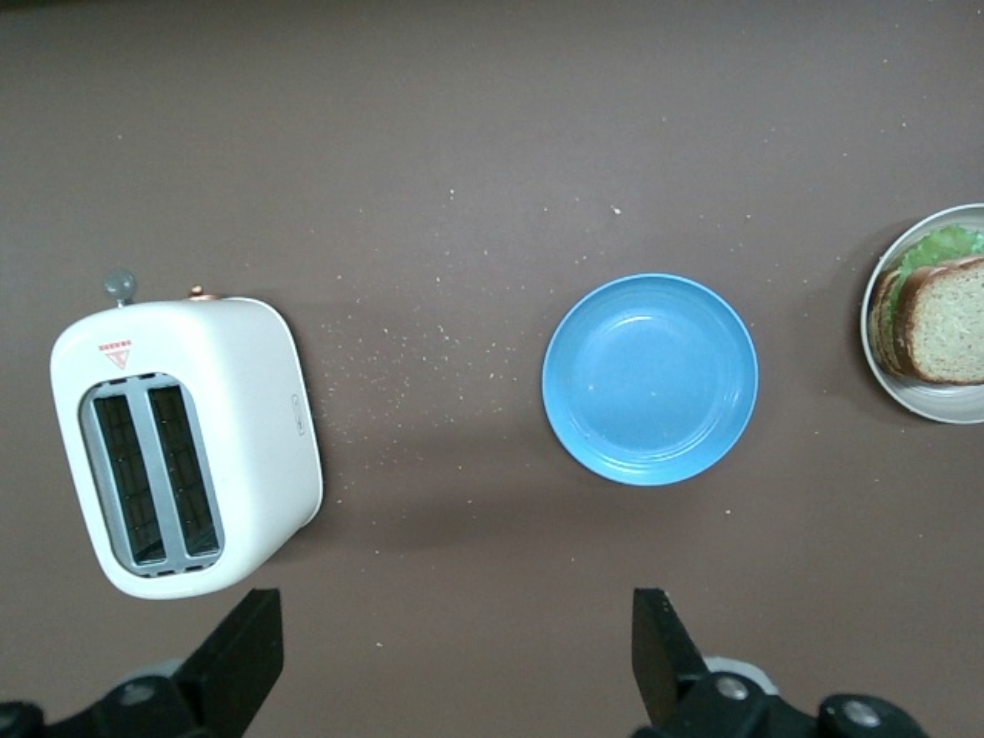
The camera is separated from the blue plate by 565 millimeters.
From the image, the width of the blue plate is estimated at 197 millimeters.
